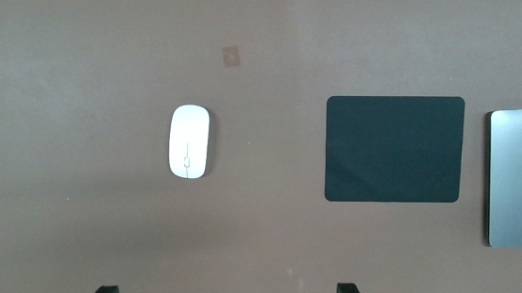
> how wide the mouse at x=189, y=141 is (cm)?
about 6.0 cm
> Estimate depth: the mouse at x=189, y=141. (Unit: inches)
about 22.0 in
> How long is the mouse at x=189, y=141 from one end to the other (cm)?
about 11.3 cm
